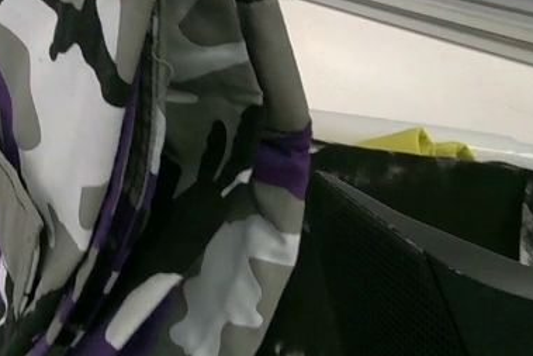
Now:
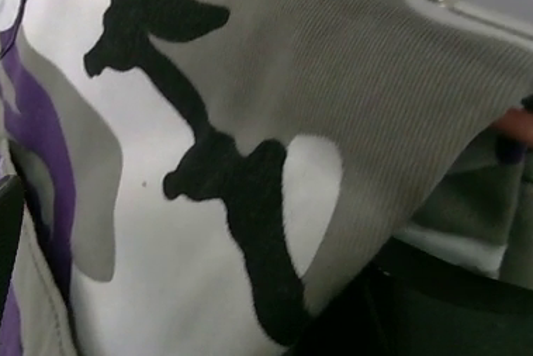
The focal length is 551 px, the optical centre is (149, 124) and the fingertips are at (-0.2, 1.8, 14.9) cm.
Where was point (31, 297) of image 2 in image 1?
out of view
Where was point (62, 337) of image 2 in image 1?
[17, 191]
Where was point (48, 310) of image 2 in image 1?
[6, 182]
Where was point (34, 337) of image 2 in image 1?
[1, 209]
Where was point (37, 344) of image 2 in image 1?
[3, 210]
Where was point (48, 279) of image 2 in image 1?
[4, 162]
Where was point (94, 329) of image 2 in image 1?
[38, 180]
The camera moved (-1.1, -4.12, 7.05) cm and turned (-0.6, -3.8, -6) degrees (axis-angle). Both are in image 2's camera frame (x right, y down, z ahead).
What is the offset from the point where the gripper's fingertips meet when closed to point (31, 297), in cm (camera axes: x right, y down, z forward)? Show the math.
Match in image 1: out of view, so can't triangulate
Estimated depth ≈ 17.6 cm
Right of the camera = (x - centre x) · depth / focal length = (31 - 149) · 17.6 / 551 = -3.8 cm
Down from the camera = (y - centre y) · depth / focal length = (297 - 124) · 17.6 / 551 = 5.5 cm
Offset = (right, down, depth) - fingertips = (-3.8, 5.5, 17.6) - (-0.2, 1.8, 14.9) = (-3.6, 3.7, 2.7) cm
If I closed now, would that point be between the fingertips? no
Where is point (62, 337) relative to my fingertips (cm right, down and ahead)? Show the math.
Match in image 1: (17, 191)
Lens distortion: small
With the camera's turn undone = (17, 191) rotated by (0.6, 3.8, 6) degrees = (49, 172)
Parallax in y = 172 - 337 = -165 px
Pixels from centre = 172 - 124 = 48 px
Depth = (focal length · move down - pixels from centre · move ahead) / parallax = (551 · (-4.12) - 48 · 7.05) / (-165) = (-2270.12 - 338.4) / (-165) = -2608.52 / (-165) = 15.8 cm
Right of the camera = (x - centre x) · depth / focal length = (62 - 149) · 15.8 / 551 = -2.5 cm
Down from the camera = (y - centre y) · depth / focal length = (337 - 124) · 15.8 / 551 = 6.1 cm
Offset = (right, down, depth) - fingertips = (-2.5, 6.1, 15.8) - (-0.2, 1.8, 14.9) = (-2.3, 4.3, 0.9) cm
If I closed now, would that point be between the fingertips? no
